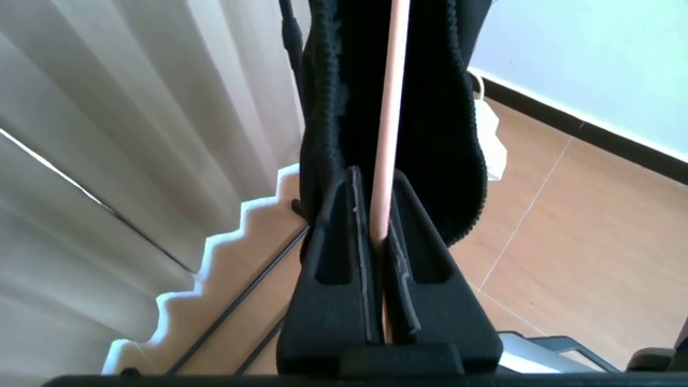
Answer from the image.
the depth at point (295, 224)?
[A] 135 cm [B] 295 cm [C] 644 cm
A
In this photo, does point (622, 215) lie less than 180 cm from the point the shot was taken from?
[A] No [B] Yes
B
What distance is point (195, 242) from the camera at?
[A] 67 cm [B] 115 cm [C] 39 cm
B
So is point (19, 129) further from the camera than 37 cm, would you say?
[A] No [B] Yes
B
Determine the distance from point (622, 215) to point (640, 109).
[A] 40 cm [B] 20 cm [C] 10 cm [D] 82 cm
A
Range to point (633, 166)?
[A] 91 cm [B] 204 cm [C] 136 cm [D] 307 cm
C
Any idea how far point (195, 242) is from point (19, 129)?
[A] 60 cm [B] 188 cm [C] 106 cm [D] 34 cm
A
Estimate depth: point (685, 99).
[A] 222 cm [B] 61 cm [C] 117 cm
C
